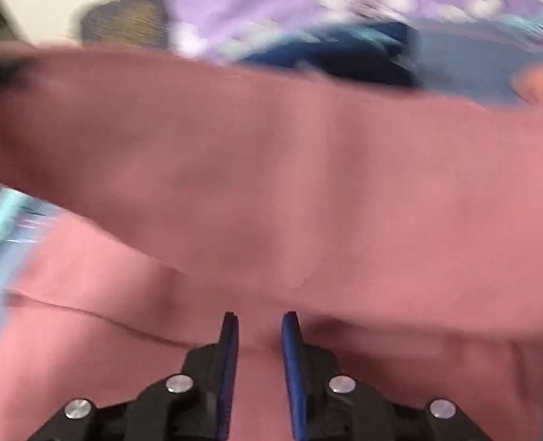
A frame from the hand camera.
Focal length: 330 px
Q: Check if pixel (x=133, y=145) is closer to camera than pixel (x=289, y=27). (Y/N)
A: Y.
Q: Tell me how far into the scene pixel (x=129, y=91) sits, measured from the camera.
A: 13.5 cm.
Q: Estimate, in the real 3D scene, the distance from pixel (x=133, y=145) to pixel (x=149, y=262).
A: 10.1 cm.
Q: From this vantage point, how far off is pixel (x=114, y=428)?
A: 6.0 cm.
Q: How far is pixel (x=143, y=46) from me, looking through this camera?
A: 97.7 cm.
Q: How far from the camera would you say pixel (x=118, y=102) is?
A: 13.4 cm.
